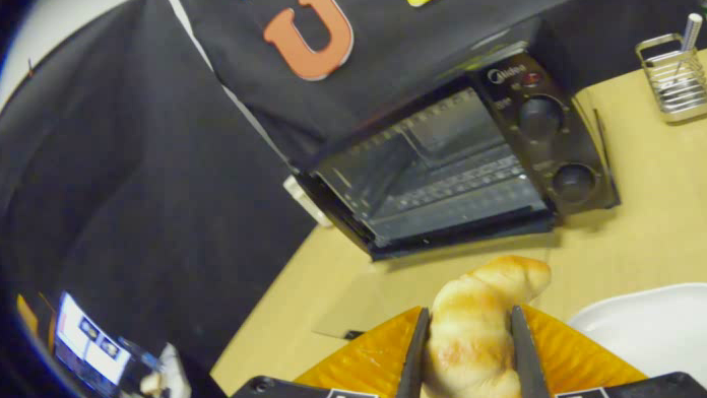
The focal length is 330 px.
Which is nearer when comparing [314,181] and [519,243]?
[519,243]

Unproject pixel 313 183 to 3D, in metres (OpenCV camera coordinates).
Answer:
(-0.055, -0.023, 0.436)

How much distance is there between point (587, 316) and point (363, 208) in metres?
0.322

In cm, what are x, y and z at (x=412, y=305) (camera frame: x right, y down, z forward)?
(6.3, 14.4, 36.8)

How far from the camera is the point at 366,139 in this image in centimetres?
34.2

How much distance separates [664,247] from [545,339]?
0.647 ft

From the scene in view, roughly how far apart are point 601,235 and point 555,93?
16.1cm

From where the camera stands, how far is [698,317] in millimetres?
106

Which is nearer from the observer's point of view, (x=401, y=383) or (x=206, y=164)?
(x=401, y=383)

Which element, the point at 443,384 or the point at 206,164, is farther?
the point at 206,164

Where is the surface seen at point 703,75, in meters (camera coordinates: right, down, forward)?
(0.397, -0.172, 0.186)

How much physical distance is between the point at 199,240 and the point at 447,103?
3.115 ft

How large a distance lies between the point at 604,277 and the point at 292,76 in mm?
1044

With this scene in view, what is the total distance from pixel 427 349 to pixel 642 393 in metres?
0.078

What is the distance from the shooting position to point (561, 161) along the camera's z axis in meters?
0.239

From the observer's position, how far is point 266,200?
41.08 inches

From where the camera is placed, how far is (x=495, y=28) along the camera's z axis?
595 millimetres

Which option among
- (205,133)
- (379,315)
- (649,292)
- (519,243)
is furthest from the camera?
(205,133)

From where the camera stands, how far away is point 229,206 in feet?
3.304

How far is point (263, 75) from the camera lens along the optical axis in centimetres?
106.1

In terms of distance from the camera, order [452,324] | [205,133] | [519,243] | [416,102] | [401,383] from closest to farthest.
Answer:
[401,383], [452,324], [416,102], [519,243], [205,133]

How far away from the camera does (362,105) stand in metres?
0.933

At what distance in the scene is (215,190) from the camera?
3.257ft
